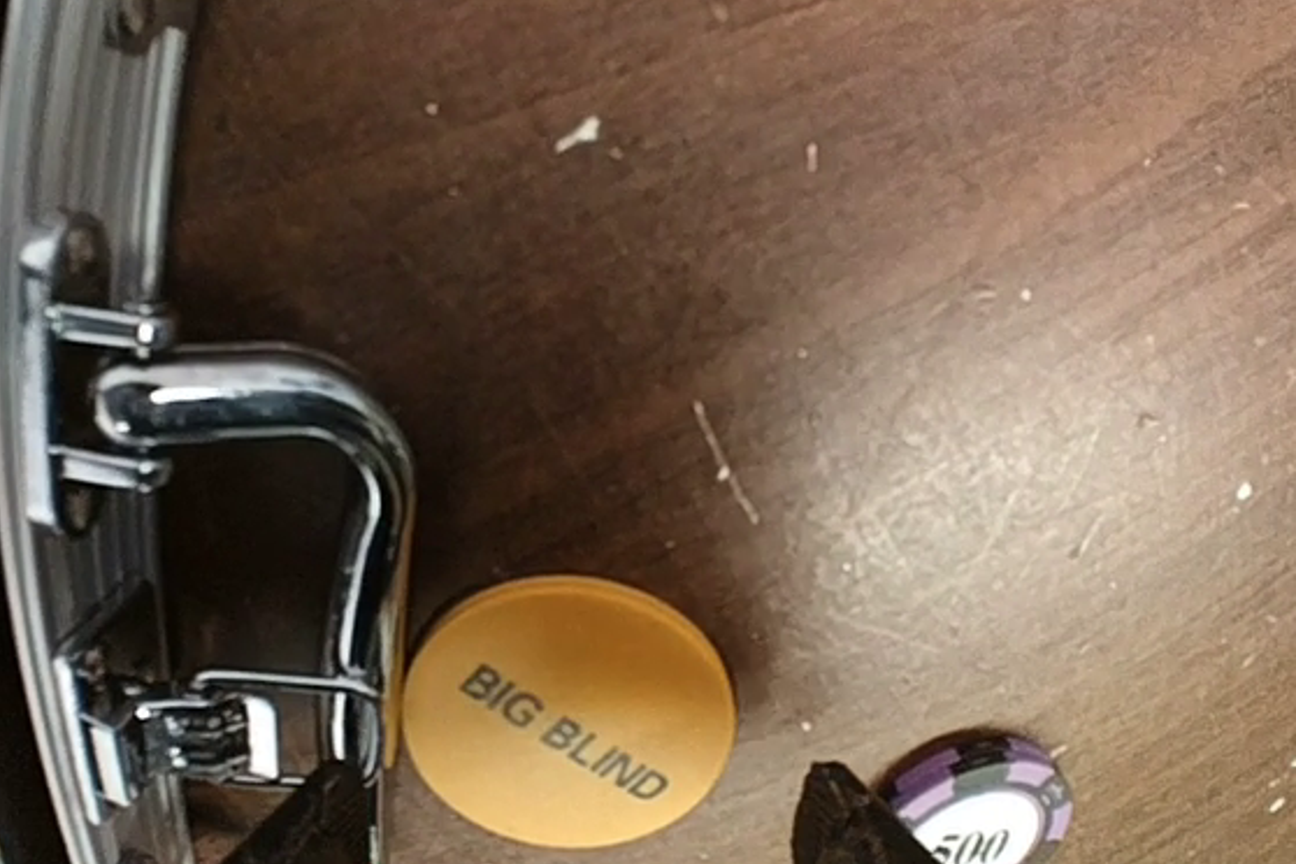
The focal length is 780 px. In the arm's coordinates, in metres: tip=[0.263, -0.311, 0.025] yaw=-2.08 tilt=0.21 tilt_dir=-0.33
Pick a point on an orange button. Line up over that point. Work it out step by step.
Orange button: at (572, 709)
Going straight down, the gripper lands at: (584, 748)
Offset right in the picture ≈ -0.002 m
Offset up in the picture ≈ 0.007 m
Picture right, in the arm's axes = (cos(yaw), sin(yaw)) = (cos(-2.08), sin(-2.08)) = (-0.487, -0.873)
Picture up, in the arm's axes = (-sin(yaw), cos(yaw)) = (0.873, -0.487)
Move = offset right × picture right + offset up × picture up = -0.002 × (-0.487, -0.873) + 0.007 × (0.873, -0.487) = (0.007, -0.002) m
Goal = tip + move = (0.263, -0.311) + (0.007, -0.002) = (0.270, -0.313) m
Distance to move = √(0.007² + (-0.002)²) = 0.007 m
Lined up already (within 0.02 m)? 0.007 < 0.02, so yes
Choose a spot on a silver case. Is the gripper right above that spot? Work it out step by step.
Silver case: at (66, 101)
Going straight down, the gripper lands at: (584, 748)
Offset right in the picture ≈ -0.051 m
Offset up in the picture ≈ 0.087 m
Picture right, in the arm's axes = (cos(yaw), sin(yaw)) = (cos(-2.08), sin(-2.08)) = (-0.487, -0.873)
Picture up, in the arm's axes = (-sin(yaw), cos(yaw)) = (0.873, -0.487)
Move = offset right × picture right + offset up × picture up = -0.051 × (-0.487, -0.873) + 0.087 × (0.873, -0.487) = (0.101, 0.002) m
Goal = tip + move = (0.263, -0.311) + (0.101, 0.002) = (0.364, -0.309) m
Distance to move = √(0.101² + 0.002²) = 0.101 m
Lined up (within 0.02 m)? 0.101 ≥ 0.02, so no
